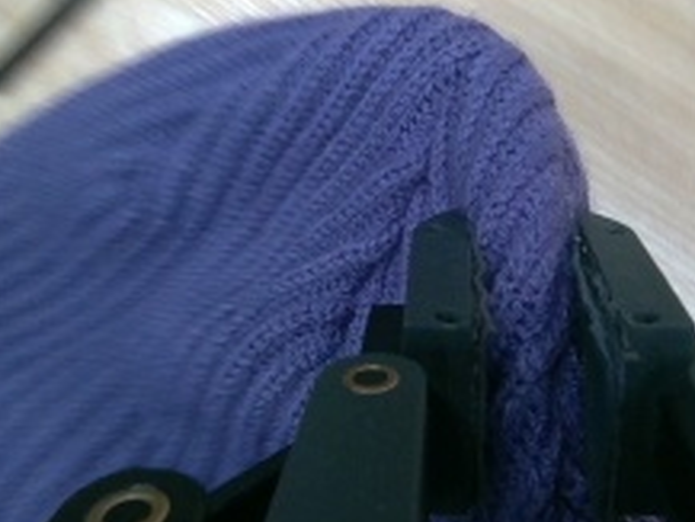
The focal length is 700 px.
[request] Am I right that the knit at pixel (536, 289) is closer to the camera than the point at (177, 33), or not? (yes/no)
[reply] yes
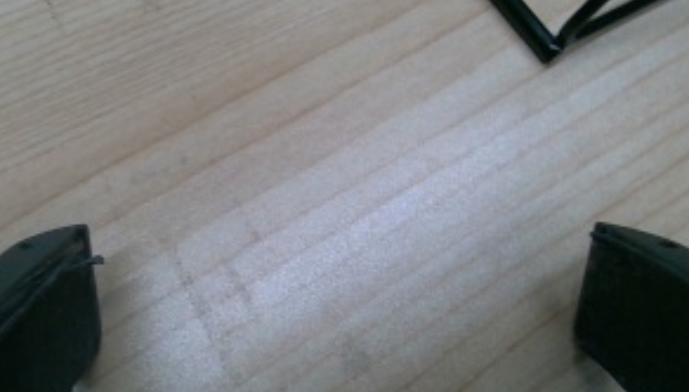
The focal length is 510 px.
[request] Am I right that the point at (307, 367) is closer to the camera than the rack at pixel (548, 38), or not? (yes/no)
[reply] yes
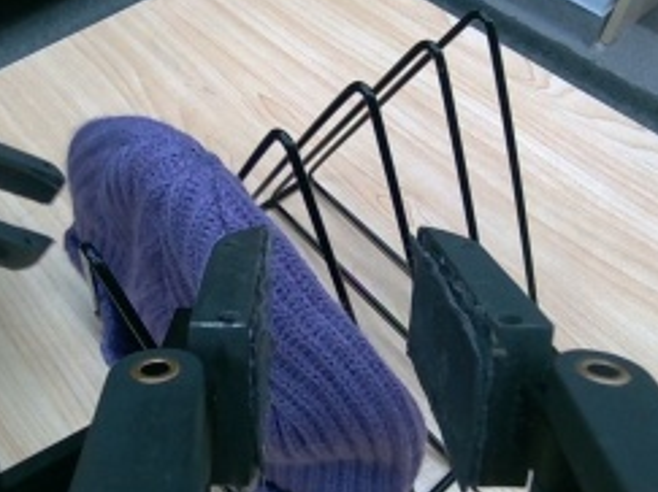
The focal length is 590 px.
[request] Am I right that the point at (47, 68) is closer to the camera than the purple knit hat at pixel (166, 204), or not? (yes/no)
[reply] no
